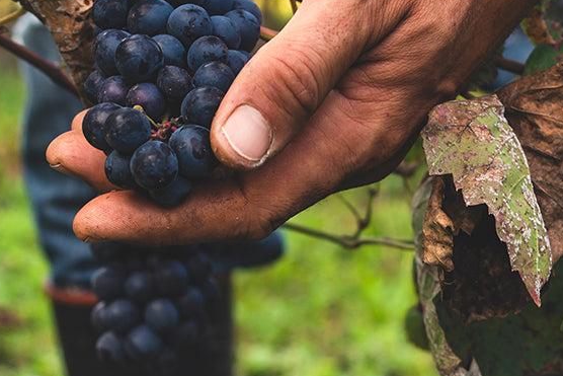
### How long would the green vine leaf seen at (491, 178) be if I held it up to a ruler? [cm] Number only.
6.7

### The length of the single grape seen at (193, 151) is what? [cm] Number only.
1.7

